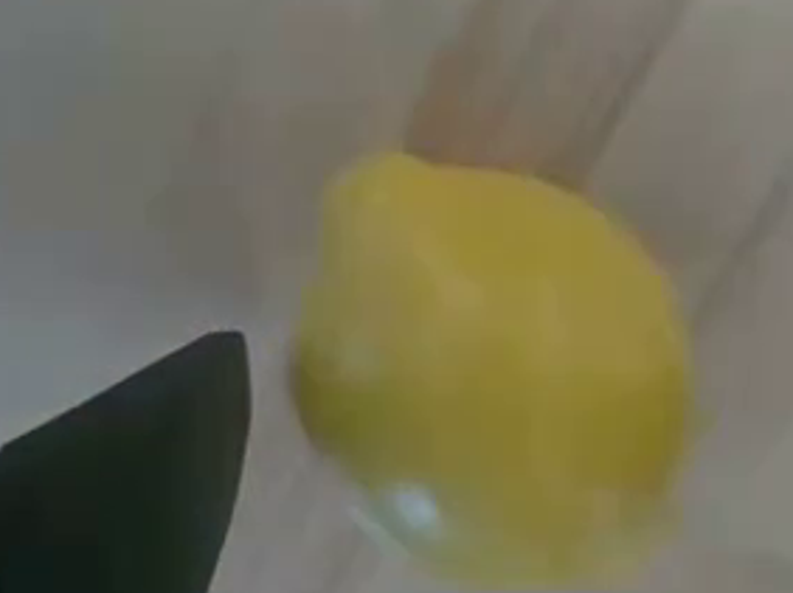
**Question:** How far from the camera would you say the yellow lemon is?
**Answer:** approximately 3.6 inches

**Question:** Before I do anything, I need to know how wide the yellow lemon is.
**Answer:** approximately 1.7 inches

